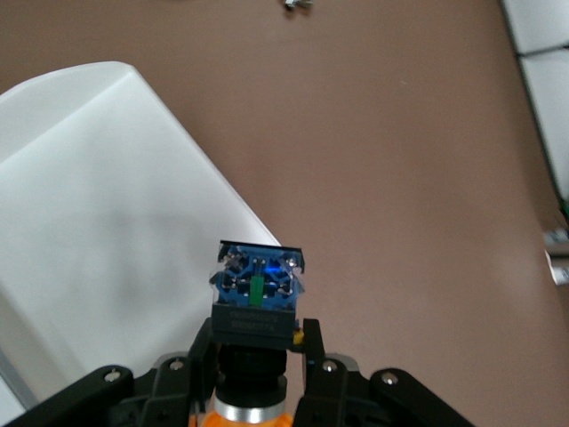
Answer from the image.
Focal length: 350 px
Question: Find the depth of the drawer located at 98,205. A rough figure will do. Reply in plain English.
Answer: From the viewpoint of this photo, the drawer located at 98,205 is 0.31 m away.

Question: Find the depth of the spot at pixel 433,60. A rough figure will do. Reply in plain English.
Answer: From the viewpoint of this photo, the spot at pixel 433,60 is 0.56 m away.

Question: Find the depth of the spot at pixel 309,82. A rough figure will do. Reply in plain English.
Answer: From the viewpoint of this photo, the spot at pixel 309,82 is 0.55 m away.

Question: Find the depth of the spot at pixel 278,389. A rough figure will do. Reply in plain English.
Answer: From the viewpoint of this photo, the spot at pixel 278,389 is 0.14 m away.

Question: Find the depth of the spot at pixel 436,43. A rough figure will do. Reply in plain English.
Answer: From the viewpoint of this photo, the spot at pixel 436,43 is 0.57 m away.

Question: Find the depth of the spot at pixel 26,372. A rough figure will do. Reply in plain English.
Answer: From the viewpoint of this photo, the spot at pixel 26,372 is 0.29 m away.

